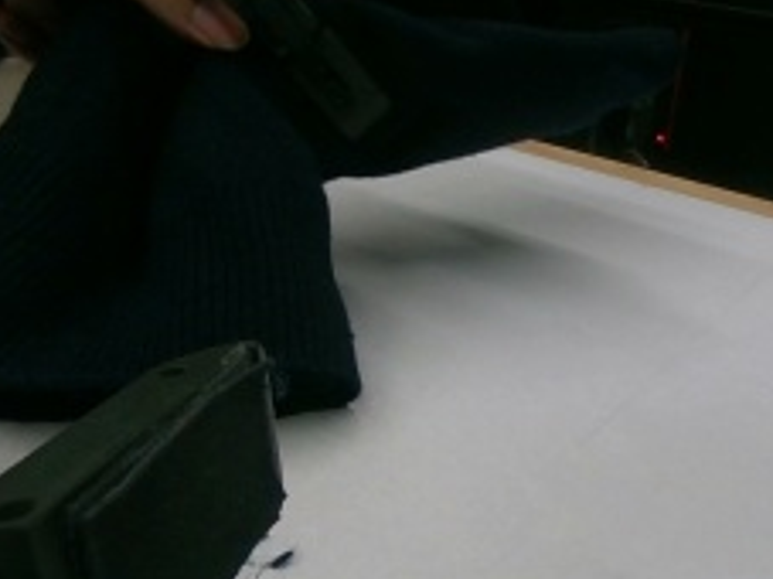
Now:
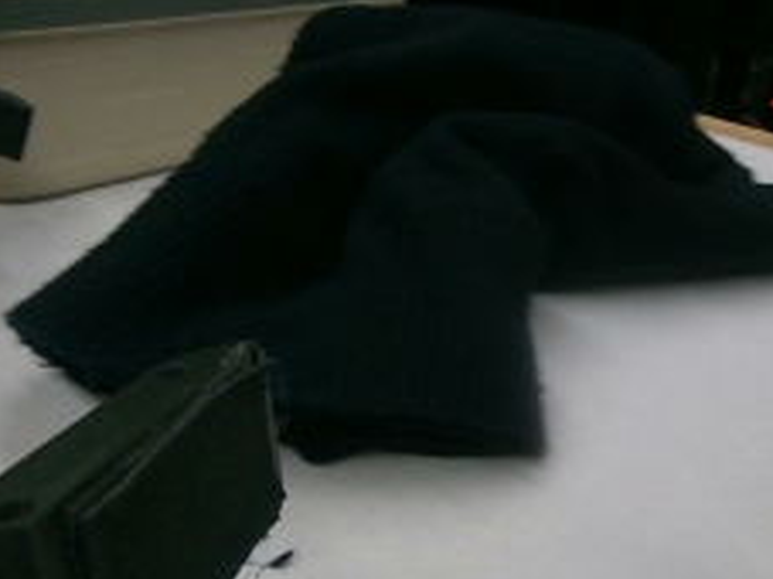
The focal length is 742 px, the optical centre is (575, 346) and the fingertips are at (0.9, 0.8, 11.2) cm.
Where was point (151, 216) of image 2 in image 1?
out of view
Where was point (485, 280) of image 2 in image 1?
[290, 242]
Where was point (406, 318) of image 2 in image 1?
[231, 294]
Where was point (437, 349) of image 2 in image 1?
[257, 317]
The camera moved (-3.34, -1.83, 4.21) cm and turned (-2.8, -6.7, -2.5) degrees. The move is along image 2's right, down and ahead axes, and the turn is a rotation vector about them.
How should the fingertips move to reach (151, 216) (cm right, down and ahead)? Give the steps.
In image 1: out of view, so can't triangulate
Depth by eye ~ 22.1 cm
Right of the camera ~ -12.8 cm
Down from the camera ~ -3.9 cm
From the fingertips = (right, down, depth) - fingertips = (-12.8, -3.9, 22.1) - (0.9, 0.8, 11.2) = (-13.7, -4.7, 10.9) cm
Between the fingers? no
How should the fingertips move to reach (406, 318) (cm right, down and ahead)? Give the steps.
In image 1: (231, 294)
Lens distortion: small
Corrected for the turn = (231, 294) rotated by (2.8, 6.7, 2.5) degrees = (333, 248)
Disparity in x = 333 - 406 = -73 px
Pixels from centre = 333 - 575 = -242 px
Depth = (focal length * move right - pixels from centre * move ahead) / disparity = (742 * (-3.34) - (-242) * 4.21) / (-73) = (-2478.28 - (-1018.82)) / (-73) = -1459.46 / (-73) = 20.0 cm
Right of the camera = (x - centre x) * depth / focal length = (406 - 575) * 20.0 / 742 = -4.6 cm
Down from the camera = (y - centre y) * depth / focal length = (318 - 346) * 20.0 / 742 = -0.8 cm
From the fingertips = (right, down, depth) - fingertips = (-4.6, -0.8, 20.0) - (0.9, 0.8, 11.2) = (-5.5, -1.6, 8.8) cm
Between the fingers? no
